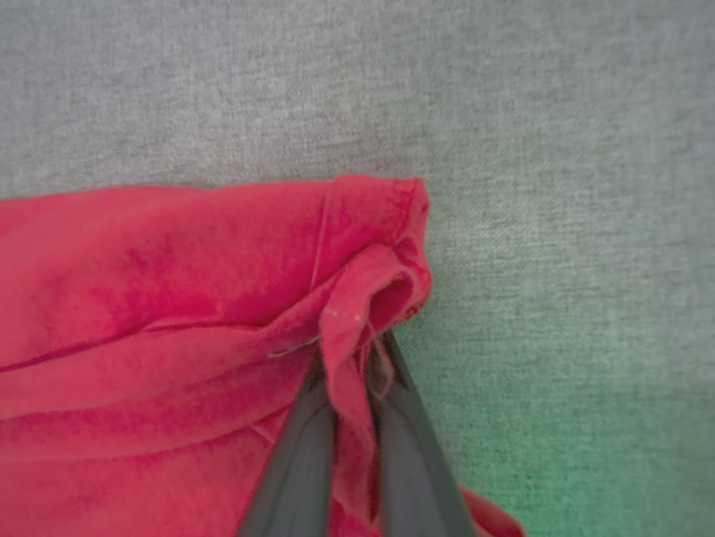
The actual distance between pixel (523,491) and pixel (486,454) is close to 12 mm.
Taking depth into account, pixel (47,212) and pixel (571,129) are 142 mm apart.
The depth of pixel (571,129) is 87 mm.
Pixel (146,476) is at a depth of 98 mm.
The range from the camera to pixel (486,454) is 89 mm.
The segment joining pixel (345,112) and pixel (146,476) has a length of 111 mm.
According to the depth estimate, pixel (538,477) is 87 mm from the camera.
